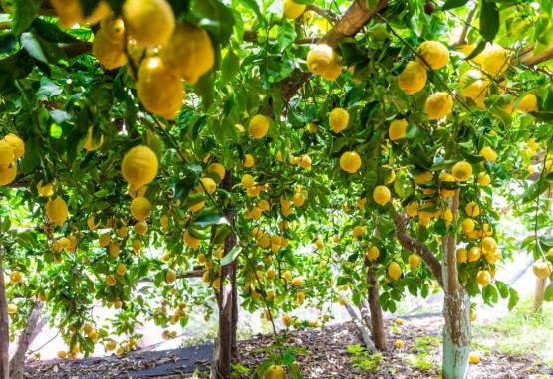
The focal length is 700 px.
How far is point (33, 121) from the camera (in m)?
2.48
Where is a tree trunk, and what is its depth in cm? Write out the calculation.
Position in the image: (226, 302)
Edge pixels: (224, 378), (230, 177)
Apparent size = sqrt((230 - 224)^2 + (378 - 177)^2) = 201 px
Real size ≈ 126.7 cm
Distance from the camera = focal length * real size / apparent size = 700 * 126.7 / 201 = 441.2 cm
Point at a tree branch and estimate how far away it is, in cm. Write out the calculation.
Position in the image: (416, 246)
Edge pixels: (392, 214), (442, 286)
Apparent size = sqrt((442 - 392)^2 + (286 - 214)^2) = 88 px
Real size ≈ 53.3 cm
Distance from the camera = focal length * real size / apparent size = 700 * 53.3 / 88 = 424.0 cm
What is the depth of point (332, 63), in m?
2.48
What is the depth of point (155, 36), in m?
1.93
